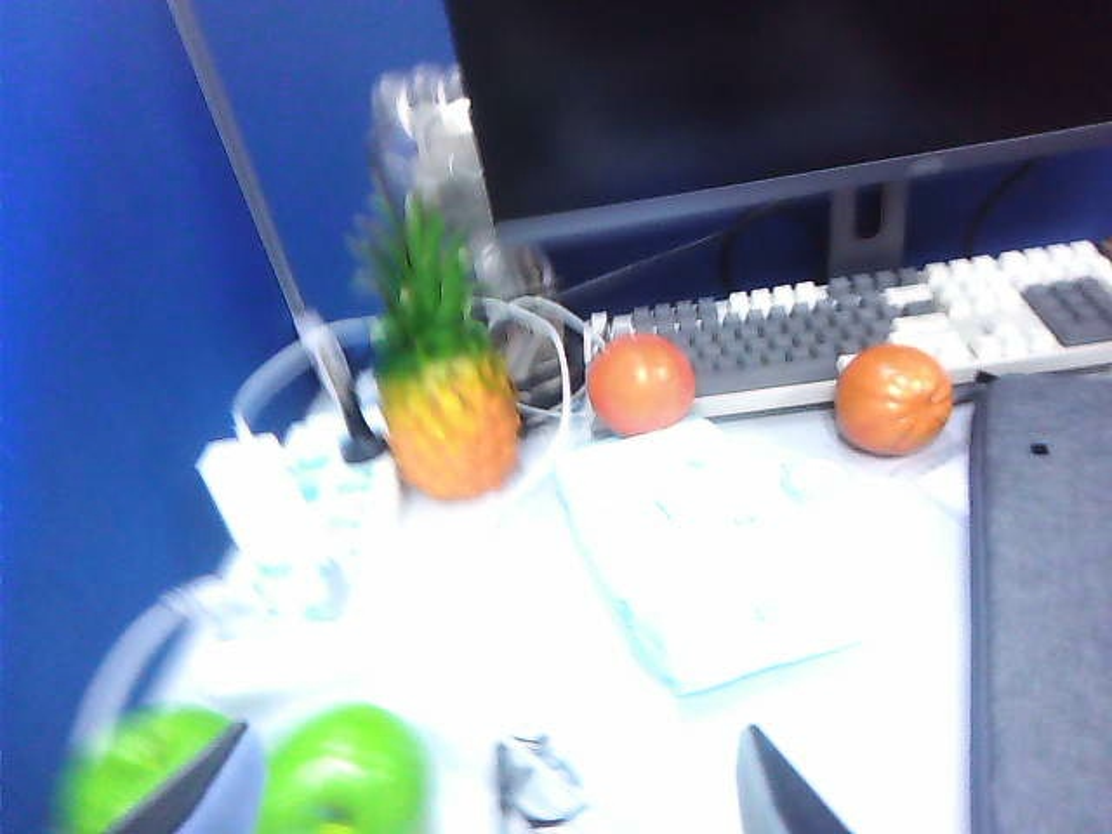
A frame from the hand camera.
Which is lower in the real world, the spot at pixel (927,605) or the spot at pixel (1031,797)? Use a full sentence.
Of the spot at pixel (927,605) and the spot at pixel (1031,797), the spot at pixel (927,605) is lower.
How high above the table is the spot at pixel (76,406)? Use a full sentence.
Measured up from the table, the spot at pixel (76,406) is at 169 mm.
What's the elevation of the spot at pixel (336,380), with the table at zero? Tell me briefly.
The spot at pixel (336,380) is 73 mm above the table.
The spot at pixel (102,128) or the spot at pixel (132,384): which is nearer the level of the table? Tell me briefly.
The one that's lower is the spot at pixel (132,384).
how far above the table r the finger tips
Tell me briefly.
The fingertips are 274 mm off the table.
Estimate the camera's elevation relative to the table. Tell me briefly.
The camera is 355 mm above the table.
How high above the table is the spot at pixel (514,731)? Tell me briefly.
The spot at pixel (514,731) is 0 mm above the table.
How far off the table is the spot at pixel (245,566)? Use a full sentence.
Measured up from the table, the spot at pixel (245,566) is at 32 mm.
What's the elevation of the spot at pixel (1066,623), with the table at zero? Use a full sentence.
Measured up from the table, the spot at pixel (1066,623) is at 22 mm.
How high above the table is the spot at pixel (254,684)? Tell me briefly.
The spot at pixel (254,684) is 25 mm above the table.
